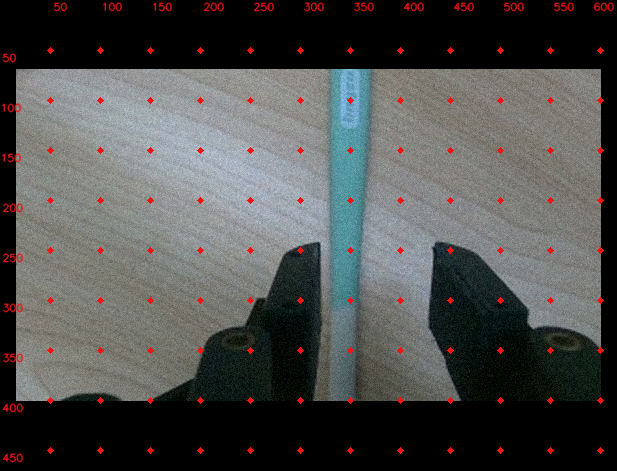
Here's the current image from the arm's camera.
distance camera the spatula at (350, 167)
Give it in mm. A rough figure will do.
~148 mm
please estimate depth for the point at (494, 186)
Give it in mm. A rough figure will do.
~148 mm
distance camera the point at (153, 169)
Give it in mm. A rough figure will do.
~158 mm
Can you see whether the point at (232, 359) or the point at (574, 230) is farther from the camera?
The point at (574, 230)
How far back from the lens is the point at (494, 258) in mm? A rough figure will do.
~143 mm
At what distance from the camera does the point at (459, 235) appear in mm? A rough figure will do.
~146 mm
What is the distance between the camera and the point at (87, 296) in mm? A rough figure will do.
~151 mm
